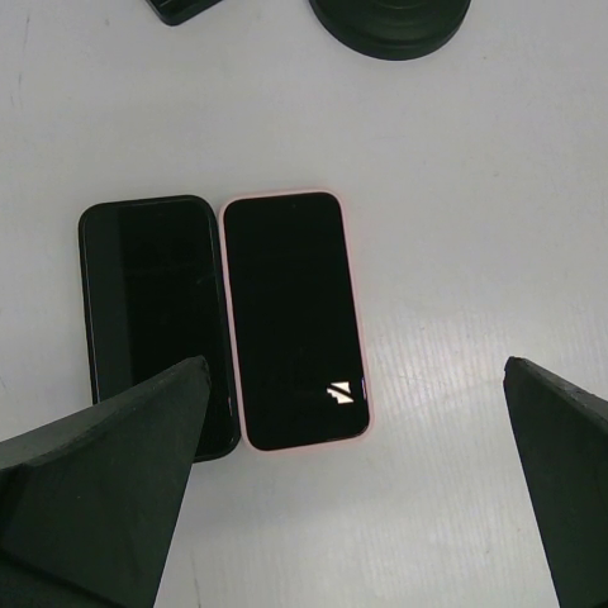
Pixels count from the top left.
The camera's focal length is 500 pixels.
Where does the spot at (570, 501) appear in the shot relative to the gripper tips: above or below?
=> Below.
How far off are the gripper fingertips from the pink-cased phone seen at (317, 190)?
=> 18 cm.
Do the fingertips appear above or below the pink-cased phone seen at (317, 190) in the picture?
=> Below.
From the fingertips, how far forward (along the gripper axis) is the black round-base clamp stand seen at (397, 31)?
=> 26 cm.
